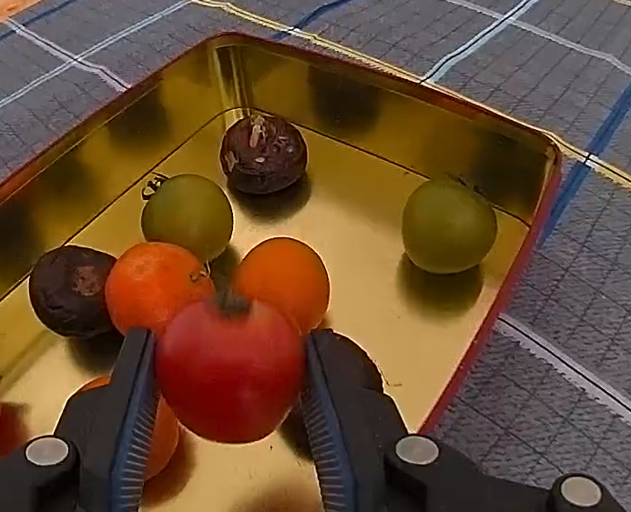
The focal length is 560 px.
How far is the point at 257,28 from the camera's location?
0.355 metres

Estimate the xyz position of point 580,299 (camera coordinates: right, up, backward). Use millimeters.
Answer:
(109, -19, -211)

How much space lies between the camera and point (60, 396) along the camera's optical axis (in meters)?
0.193

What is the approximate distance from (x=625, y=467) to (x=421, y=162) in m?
0.156

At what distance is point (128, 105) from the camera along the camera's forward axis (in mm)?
234

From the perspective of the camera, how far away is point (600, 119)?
0.279 m

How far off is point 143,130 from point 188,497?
165mm

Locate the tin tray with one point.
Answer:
(522, 239)

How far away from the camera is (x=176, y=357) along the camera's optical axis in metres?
0.105

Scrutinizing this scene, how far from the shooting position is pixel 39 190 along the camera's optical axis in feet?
0.699

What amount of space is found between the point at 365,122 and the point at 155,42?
185mm

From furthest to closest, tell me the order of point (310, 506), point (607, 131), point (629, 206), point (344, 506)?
point (607, 131) > point (629, 206) > point (310, 506) > point (344, 506)

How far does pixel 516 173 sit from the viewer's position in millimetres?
218

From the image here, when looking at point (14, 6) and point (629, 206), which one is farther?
point (14, 6)

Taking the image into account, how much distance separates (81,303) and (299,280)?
79 millimetres

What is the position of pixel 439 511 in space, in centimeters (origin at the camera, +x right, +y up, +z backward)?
(1.8, -3.5, -7.0)

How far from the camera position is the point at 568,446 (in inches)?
6.82

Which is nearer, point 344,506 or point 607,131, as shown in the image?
point 344,506
